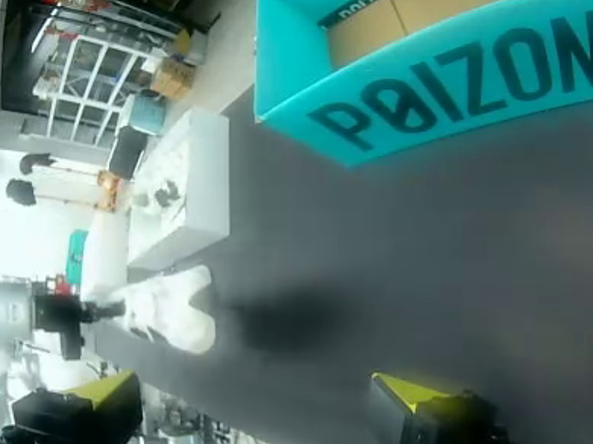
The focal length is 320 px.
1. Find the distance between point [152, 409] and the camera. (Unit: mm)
2027 mm.
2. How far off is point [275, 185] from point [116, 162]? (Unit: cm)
151.1 cm.
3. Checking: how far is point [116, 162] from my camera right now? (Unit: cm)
163.5 cm.
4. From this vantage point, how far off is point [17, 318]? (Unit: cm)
31.5 cm.
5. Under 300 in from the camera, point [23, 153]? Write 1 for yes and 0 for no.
1
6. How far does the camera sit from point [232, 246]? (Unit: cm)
60.0 cm.
